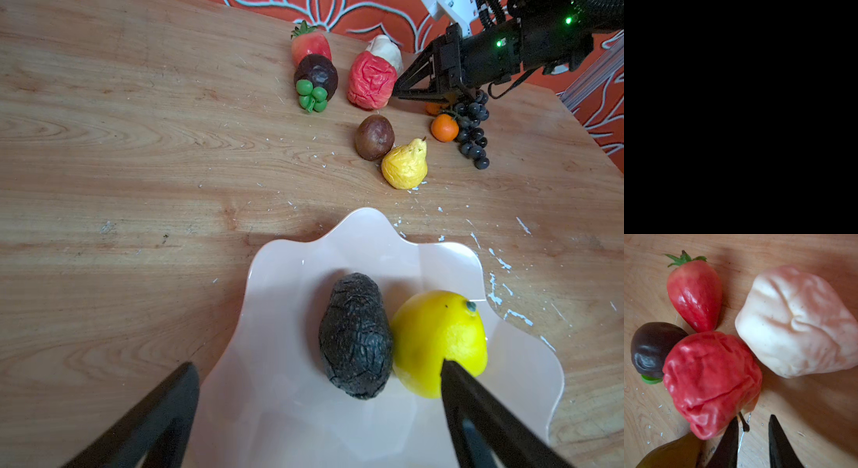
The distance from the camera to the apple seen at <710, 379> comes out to 3.4 inches.
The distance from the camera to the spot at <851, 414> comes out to 3.7 inches.
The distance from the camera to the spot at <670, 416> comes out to 7.3 inches.
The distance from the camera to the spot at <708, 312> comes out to 5.8 inches.
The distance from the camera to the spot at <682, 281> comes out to 5.3 inches.
